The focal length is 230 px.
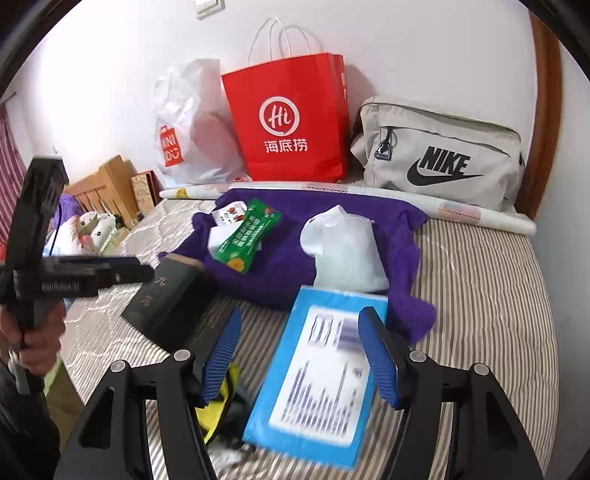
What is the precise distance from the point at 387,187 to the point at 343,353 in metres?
0.325

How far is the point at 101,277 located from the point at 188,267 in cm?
14.2

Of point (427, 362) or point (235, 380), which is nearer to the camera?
point (427, 362)

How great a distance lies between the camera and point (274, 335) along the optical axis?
0.844 ft

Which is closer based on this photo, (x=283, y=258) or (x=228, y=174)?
(x=283, y=258)

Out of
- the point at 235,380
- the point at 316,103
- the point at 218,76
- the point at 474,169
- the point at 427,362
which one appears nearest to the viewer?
the point at 427,362

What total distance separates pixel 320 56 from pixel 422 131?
0.222 metres

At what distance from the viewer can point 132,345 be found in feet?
0.857

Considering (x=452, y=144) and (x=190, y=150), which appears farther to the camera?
(x=190, y=150)

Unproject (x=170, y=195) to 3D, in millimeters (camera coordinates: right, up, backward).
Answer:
(-342, 126, -567)

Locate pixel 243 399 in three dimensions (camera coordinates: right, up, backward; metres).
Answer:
(-0.056, -0.168, -0.200)

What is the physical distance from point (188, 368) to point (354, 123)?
51.6 centimetres

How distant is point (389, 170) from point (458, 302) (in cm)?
25.4

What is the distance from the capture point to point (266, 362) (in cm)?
23.3

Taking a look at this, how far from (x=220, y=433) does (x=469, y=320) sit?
0.318m

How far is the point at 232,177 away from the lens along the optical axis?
0.537 metres

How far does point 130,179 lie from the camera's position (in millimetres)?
847

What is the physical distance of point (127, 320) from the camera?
22.2cm

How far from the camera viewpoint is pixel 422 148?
0.333m

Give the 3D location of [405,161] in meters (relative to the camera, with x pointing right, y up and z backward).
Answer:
(0.193, 0.140, -0.357)

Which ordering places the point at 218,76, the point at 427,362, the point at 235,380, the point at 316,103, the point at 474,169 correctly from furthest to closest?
the point at 218,76
the point at 316,103
the point at 474,169
the point at 235,380
the point at 427,362

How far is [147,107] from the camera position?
23.86 inches

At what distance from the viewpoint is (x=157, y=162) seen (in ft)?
1.773
